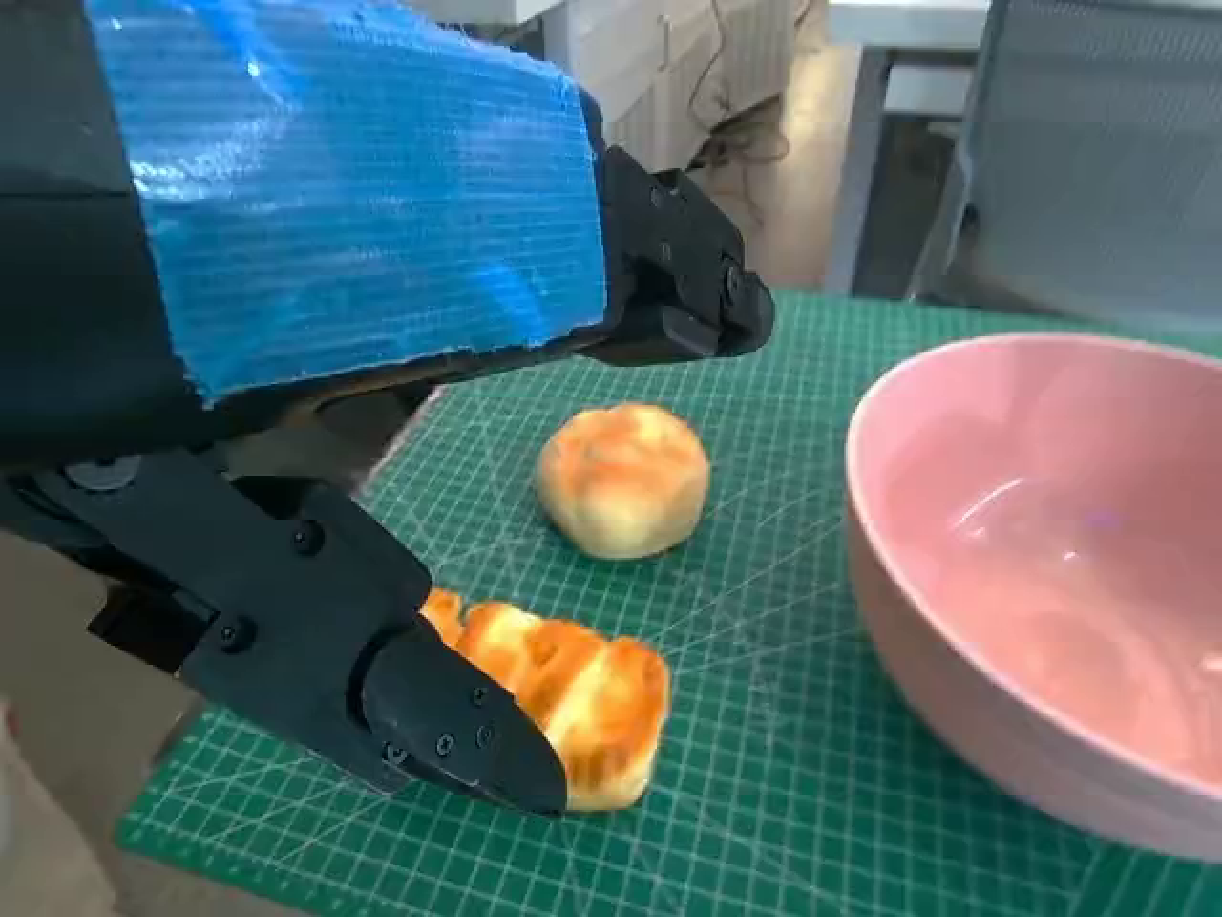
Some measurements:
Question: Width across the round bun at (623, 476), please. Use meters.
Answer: About 0.078 m across.

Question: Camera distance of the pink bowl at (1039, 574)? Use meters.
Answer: 0.316 m or so.

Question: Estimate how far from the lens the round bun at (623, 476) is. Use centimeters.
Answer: It's roughly 31.5 cm from the lens.

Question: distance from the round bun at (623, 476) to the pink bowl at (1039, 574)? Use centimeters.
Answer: Just about 18.2 cm.

